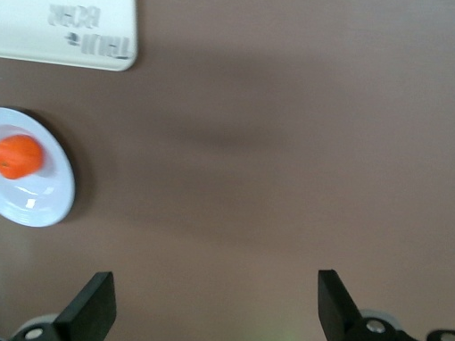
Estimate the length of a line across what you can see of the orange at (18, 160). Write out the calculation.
Actual size ≈ 6.6 cm
Edges: (10, 137), (24, 175)
Size in pixels = √((24 − 10)² + (175 − 137)²) = 40 px
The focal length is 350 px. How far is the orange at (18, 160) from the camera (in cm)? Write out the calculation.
Depth = focal length × actual size / size in pixels = 350 × 6.6 / 40 = 57.8 cm
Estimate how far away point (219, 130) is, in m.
0.505
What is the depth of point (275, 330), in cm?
60.6
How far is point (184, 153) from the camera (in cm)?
53.2
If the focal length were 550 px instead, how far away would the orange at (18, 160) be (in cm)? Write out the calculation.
Depth = focal length × actual size / size in pixels = 550 × 6.6 / 40 = 90.8 cm
